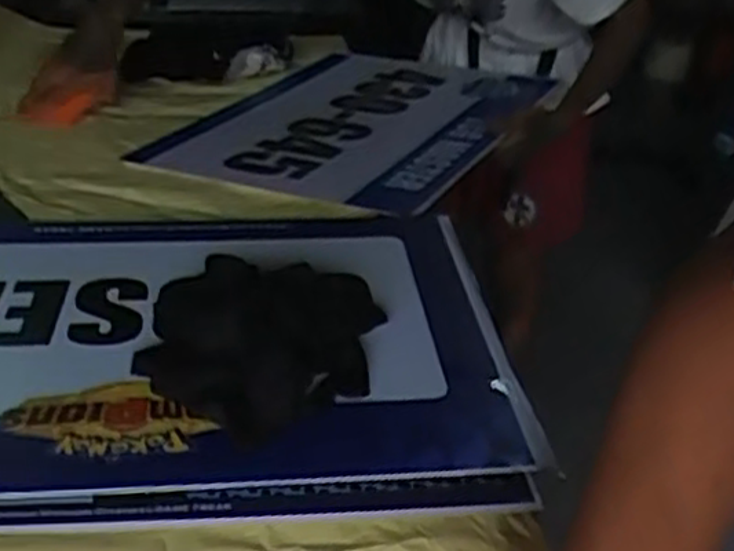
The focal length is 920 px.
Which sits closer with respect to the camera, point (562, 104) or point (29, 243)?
point (29, 243)

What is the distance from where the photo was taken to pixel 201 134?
51.25 inches

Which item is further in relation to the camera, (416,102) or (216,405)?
(416,102)

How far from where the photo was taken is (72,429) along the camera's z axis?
68.7cm

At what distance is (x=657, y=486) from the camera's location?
418mm

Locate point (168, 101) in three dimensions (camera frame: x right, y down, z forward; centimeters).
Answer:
(-29.3, -25.8, 135.7)

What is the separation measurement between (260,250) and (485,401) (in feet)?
1.01

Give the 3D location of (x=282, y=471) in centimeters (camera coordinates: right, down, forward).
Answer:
(-5.9, 13.9, 65.1)

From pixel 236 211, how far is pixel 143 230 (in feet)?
0.45

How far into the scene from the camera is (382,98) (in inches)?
55.83

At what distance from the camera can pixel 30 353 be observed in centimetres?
79.8

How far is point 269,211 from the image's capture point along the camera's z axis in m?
1.07

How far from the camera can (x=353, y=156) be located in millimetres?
1227

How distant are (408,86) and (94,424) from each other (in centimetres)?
94.5

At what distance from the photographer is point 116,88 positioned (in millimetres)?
1265

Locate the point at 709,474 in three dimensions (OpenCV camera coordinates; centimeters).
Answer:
(15.6, 9.0, 42.0)

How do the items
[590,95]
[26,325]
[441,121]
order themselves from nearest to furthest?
[26,325] < [441,121] < [590,95]

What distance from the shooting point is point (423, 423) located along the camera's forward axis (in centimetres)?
71.8

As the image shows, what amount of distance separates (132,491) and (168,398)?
0.321ft

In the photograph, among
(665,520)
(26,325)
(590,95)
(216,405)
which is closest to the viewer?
(665,520)

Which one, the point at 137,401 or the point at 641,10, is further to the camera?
the point at 641,10

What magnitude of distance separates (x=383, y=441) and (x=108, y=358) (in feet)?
0.88

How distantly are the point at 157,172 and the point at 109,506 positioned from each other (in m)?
0.59
